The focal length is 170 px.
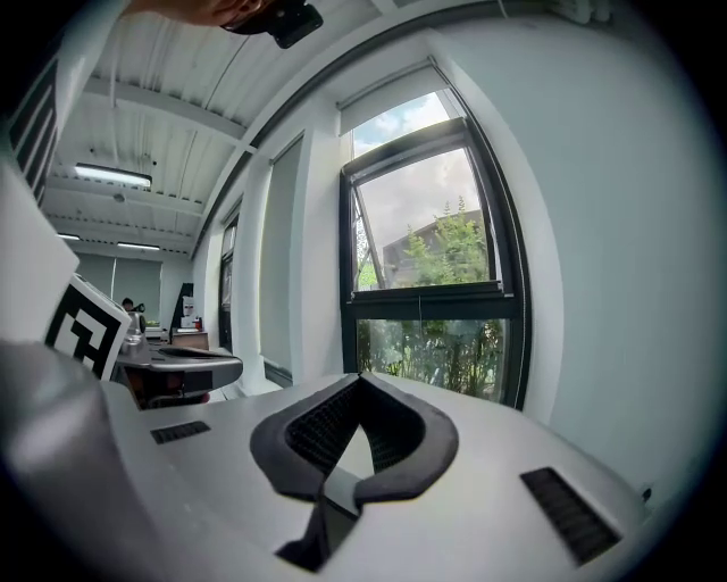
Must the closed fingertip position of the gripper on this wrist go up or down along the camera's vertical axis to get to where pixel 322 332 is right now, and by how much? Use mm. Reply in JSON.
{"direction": "down", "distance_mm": 137}

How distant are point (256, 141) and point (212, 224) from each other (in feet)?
6.12

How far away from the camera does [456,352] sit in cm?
67.5

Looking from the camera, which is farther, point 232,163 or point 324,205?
point 232,163

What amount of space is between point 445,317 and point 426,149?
812mm

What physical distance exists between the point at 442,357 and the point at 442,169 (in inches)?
35.27

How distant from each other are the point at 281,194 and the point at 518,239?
4.819ft

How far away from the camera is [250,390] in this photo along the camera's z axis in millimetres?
1048

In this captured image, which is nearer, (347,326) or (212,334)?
(347,326)

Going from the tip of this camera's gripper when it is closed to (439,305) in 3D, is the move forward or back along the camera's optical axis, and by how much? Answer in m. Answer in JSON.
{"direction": "forward", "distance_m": 0.517}

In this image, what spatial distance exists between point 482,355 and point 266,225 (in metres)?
1.69

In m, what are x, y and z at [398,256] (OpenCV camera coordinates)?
(0.176, -0.160, 0.828)

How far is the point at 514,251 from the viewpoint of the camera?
0.46 m

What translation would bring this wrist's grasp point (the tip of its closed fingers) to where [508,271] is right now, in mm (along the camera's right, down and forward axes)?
(503, -113, 375)

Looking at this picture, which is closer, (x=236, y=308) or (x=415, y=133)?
(x=415, y=133)

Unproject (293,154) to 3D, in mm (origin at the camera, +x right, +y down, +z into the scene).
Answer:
(-558, -1093, 1132)

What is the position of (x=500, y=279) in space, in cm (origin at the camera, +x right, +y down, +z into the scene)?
(48.8, -3.4, 51.3)

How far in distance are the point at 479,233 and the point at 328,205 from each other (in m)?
0.71

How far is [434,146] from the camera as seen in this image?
0.67m

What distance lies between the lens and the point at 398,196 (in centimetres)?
83.7

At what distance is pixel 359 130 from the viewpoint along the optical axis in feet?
3.52

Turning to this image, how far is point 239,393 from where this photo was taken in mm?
1078

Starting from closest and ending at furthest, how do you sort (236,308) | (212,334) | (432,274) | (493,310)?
(493,310), (432,274), (236,308), (212,334)

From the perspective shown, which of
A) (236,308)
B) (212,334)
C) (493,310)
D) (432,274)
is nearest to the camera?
(493,310)

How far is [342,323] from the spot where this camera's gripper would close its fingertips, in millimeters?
755

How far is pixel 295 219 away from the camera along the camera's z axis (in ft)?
2.30

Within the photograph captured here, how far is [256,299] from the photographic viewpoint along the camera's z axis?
4.182 ft
